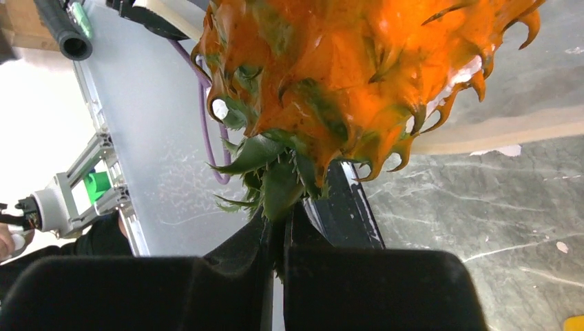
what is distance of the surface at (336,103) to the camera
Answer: 3.5 in
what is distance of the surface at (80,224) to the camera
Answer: 29.6 in
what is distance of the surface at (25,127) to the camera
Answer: 78.3 in
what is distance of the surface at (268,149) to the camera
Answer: 4.4 in
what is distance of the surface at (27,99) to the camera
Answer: 81.3 in
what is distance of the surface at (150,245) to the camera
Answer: 23.3 in
